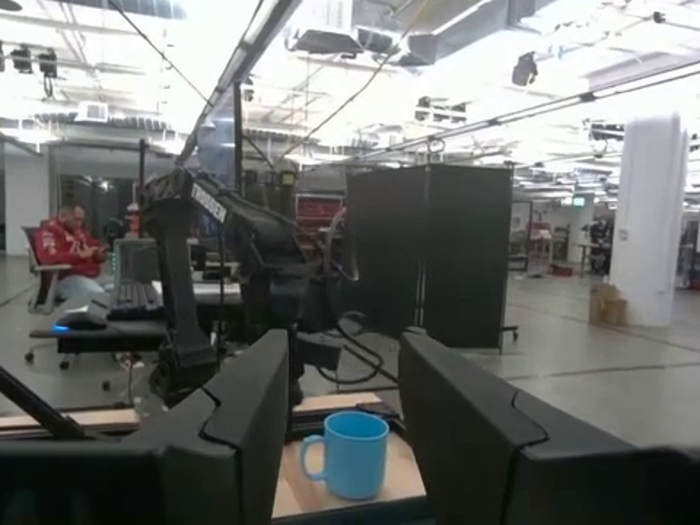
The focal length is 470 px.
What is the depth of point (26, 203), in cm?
509.5
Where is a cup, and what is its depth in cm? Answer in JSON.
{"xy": [352, 439], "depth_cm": 60.3}
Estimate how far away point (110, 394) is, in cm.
277.1
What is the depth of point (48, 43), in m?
4.44
